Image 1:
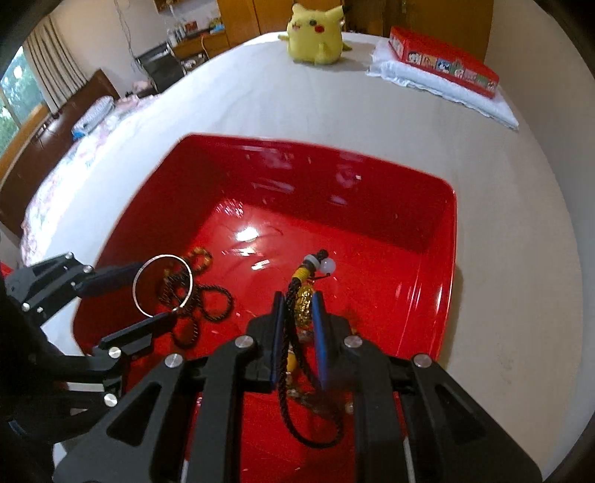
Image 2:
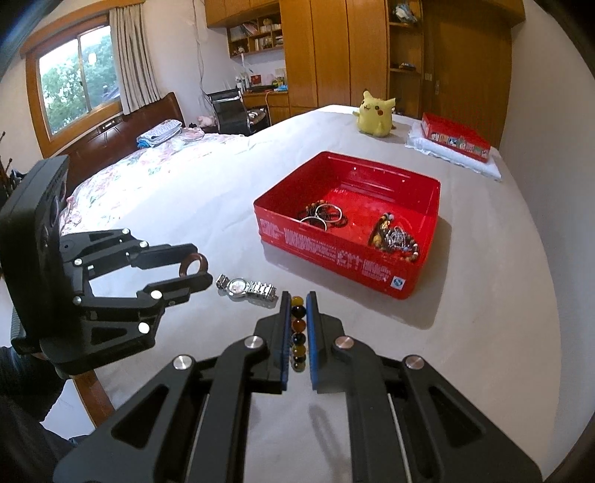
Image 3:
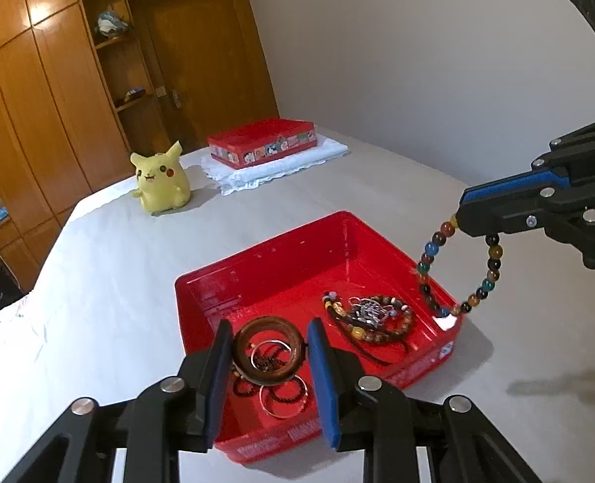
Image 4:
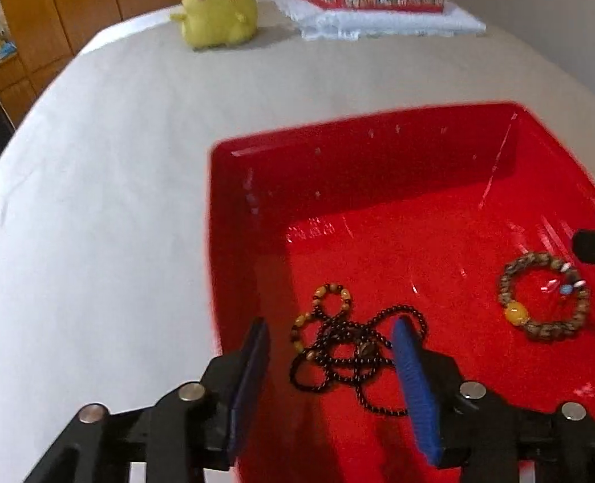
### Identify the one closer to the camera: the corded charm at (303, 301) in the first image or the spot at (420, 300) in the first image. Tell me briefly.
The corded charm at (303, 301) in the first image is closest.

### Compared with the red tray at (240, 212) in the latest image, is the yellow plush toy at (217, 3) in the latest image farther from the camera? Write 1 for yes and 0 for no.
1

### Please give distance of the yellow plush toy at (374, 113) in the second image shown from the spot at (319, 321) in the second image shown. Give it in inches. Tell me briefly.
Around 29.6 inches.

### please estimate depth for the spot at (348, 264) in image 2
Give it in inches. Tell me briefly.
11.2 inches from the camera.

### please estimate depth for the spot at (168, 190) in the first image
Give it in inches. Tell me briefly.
It's about 7.7 inches away.

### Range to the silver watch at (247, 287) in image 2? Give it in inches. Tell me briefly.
Estimated at 11.5 inches.

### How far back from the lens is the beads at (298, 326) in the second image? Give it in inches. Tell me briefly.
The depth is 4.6 inches.

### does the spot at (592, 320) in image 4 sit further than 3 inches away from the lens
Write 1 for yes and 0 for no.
1

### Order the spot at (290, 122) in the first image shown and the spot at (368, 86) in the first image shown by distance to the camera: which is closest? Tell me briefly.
Looks like the spot at (290, 122) in the first image shown.

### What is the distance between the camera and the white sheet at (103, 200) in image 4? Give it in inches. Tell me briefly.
12.0 inches or so.

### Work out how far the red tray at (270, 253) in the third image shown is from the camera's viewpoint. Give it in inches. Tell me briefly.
The camera is 15.7 inches from the red tray at (270, 253) in the third image shown.

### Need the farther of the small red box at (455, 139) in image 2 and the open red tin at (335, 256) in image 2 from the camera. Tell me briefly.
The small red box sits farther back.

